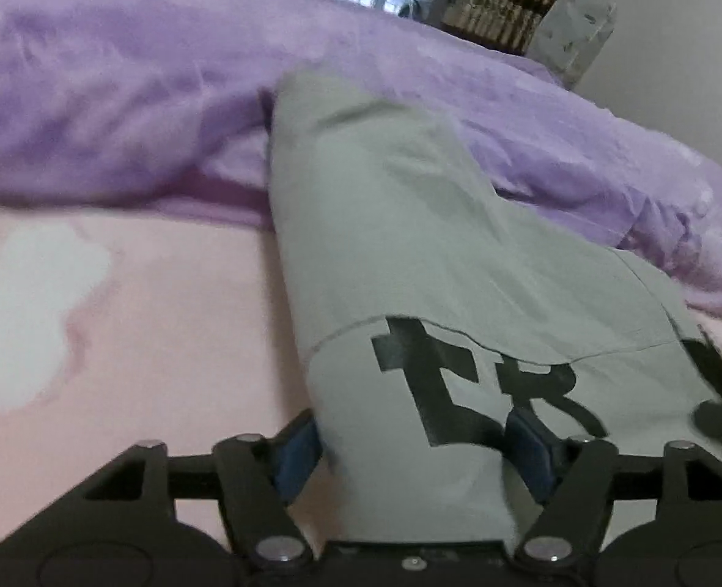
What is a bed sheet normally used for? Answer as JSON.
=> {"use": "covering a mattress"}
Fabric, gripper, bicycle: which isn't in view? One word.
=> Bicycle
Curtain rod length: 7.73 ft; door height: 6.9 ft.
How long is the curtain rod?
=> 7.73 ft
Say the depth of the pink blanket at pixel x=101, y=337. Report lengths in millimetres. Leave out the unit.
=> 171
From where the camera sits, does the point at x=87, y=290 lie nearer than the point at x=399, y=549?
=> No
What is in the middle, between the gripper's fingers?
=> grey fabric with black lettering
